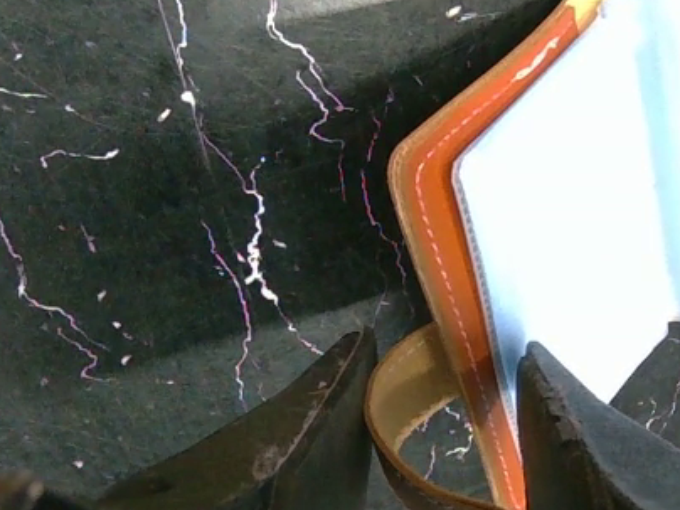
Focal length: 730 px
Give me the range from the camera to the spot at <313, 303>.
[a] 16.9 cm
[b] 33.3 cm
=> a
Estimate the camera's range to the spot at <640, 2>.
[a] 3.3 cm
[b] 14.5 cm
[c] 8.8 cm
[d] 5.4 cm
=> b
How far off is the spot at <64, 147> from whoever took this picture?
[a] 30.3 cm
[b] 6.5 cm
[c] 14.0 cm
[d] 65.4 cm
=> c
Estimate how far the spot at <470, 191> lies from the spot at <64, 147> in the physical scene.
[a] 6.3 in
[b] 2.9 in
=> b
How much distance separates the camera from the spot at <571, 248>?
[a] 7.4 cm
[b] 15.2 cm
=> b
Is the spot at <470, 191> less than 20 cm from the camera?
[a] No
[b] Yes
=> b
